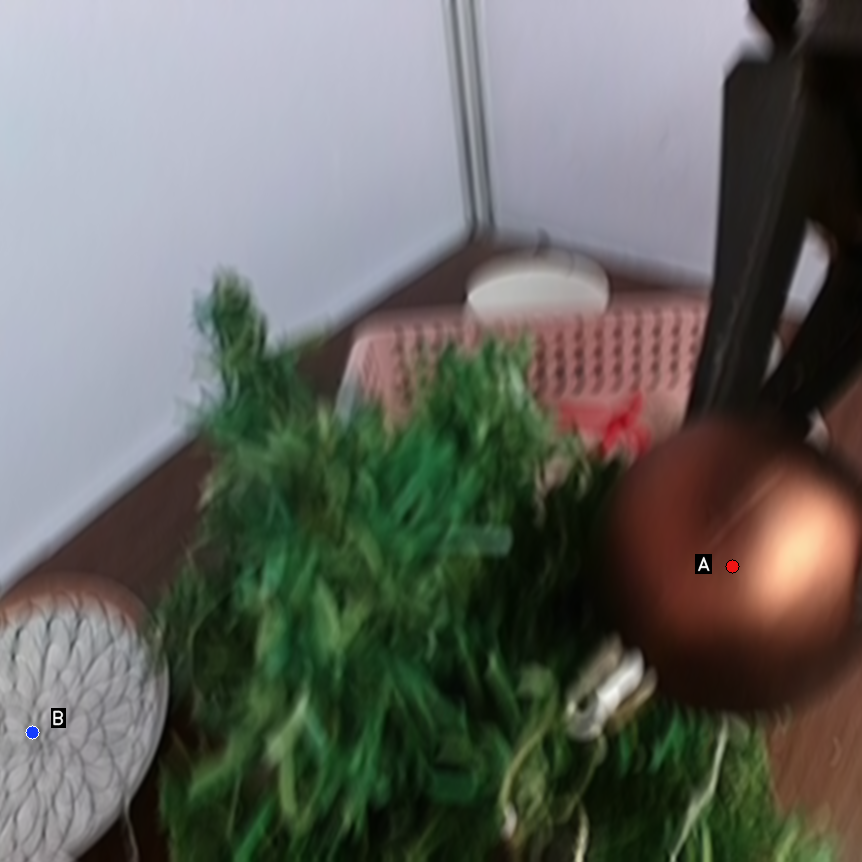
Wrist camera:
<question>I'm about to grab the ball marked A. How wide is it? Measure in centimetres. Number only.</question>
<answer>3.7</answer>
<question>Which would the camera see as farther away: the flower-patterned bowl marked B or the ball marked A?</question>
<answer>flower-patterned bowl</answer>
